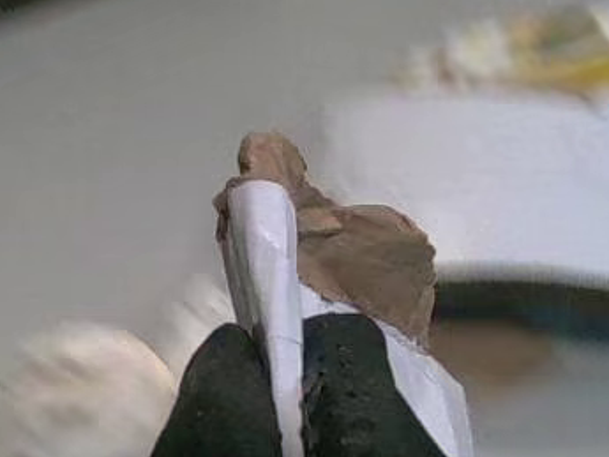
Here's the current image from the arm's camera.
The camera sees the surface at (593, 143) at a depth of 34 centimeters.
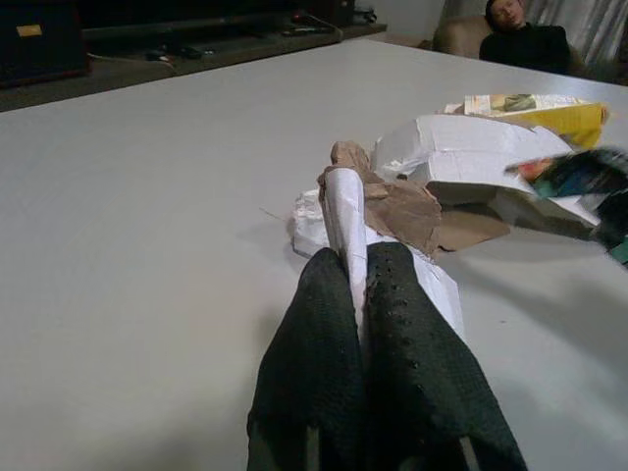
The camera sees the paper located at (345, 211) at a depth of 8 centimeters.
